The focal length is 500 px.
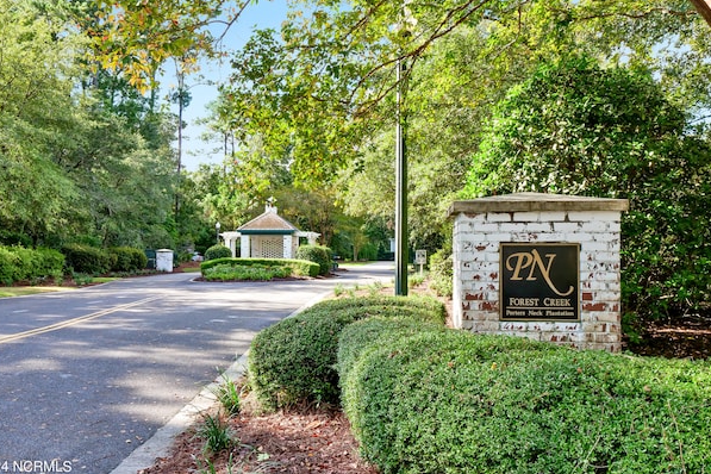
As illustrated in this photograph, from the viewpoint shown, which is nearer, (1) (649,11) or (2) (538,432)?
(2) (538,432)

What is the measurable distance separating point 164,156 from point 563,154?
125ft

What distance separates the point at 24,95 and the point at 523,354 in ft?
76.2

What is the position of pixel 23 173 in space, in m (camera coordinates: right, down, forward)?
(-11.50, -2.21, 17.26)

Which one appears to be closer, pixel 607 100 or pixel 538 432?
pixel 538 432

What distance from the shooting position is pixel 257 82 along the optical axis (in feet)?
20.5

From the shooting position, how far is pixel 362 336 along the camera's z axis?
12.5 ft

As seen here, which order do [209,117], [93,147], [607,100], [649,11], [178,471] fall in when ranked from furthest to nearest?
[209,117]
[93,147]
[649,11]
[607,100]
[178,471]

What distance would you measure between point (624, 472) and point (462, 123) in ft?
33.5

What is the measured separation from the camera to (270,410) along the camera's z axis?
4.25 m

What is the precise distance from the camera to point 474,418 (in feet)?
7.43

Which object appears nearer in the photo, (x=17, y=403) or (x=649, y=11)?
(x=17, y=403)

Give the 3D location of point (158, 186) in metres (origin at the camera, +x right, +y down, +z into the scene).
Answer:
(-12.41, -3.20, 31.63)

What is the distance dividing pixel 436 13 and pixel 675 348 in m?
5.51

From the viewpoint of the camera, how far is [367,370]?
2.96m

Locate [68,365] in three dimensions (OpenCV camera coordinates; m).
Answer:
(-3.50, 1.56, 6.09)

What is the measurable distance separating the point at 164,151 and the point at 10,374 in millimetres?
38533

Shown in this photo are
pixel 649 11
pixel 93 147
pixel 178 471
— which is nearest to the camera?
pixel 178 471

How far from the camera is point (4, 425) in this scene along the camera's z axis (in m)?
4.05

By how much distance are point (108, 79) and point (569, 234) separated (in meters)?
42.8

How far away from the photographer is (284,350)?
430 cm

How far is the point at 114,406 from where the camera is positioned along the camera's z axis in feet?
15.3

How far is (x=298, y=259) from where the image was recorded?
97.4ft
